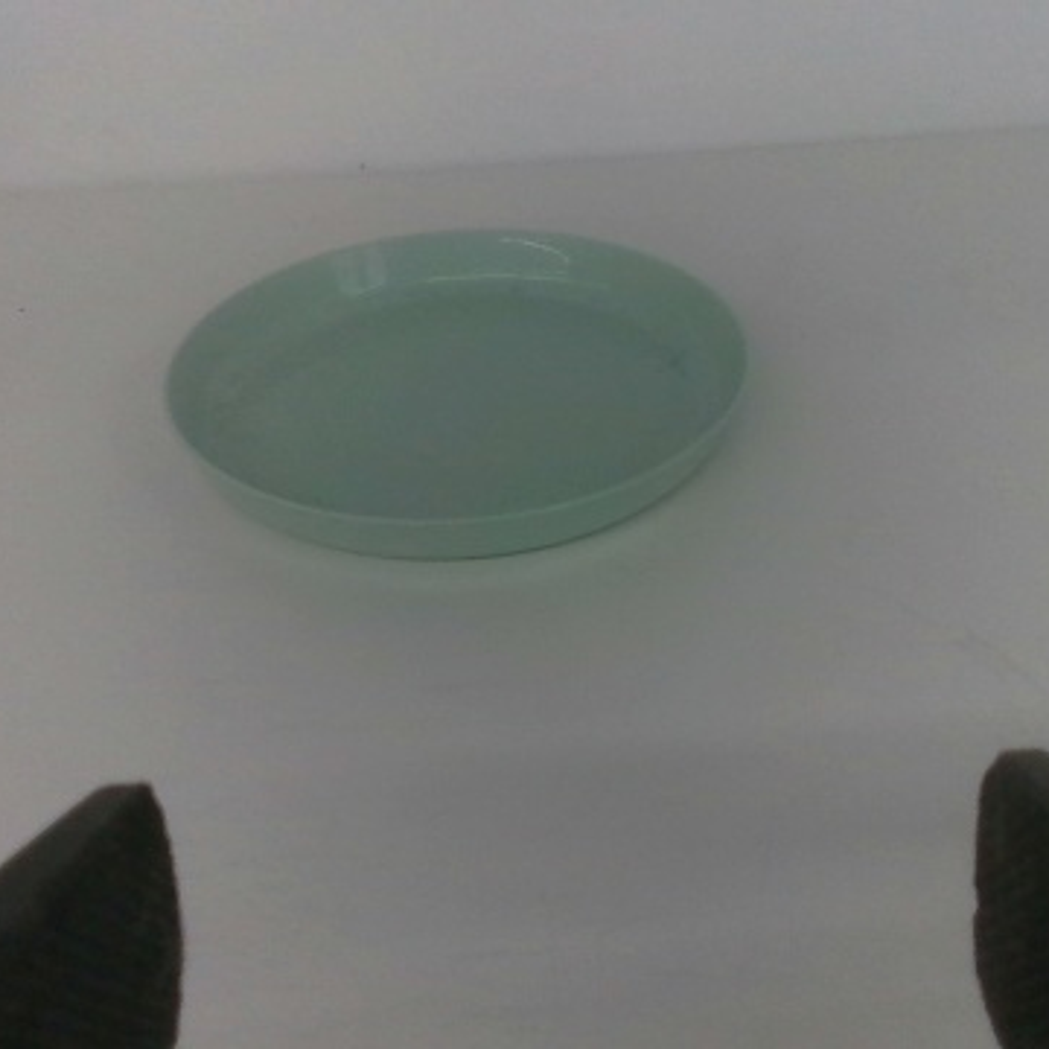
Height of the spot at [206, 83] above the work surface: 5 cm
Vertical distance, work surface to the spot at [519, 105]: 3 cm
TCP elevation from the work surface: 13 cm
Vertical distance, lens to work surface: 22 cm
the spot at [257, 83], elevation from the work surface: 5 cm
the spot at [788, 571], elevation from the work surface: 0 cm
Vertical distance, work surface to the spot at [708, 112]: 2 cm
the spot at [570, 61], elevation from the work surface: 5 cm
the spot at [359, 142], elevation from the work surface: 2 cm
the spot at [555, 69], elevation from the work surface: 4 cm
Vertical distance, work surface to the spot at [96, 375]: 0 cm
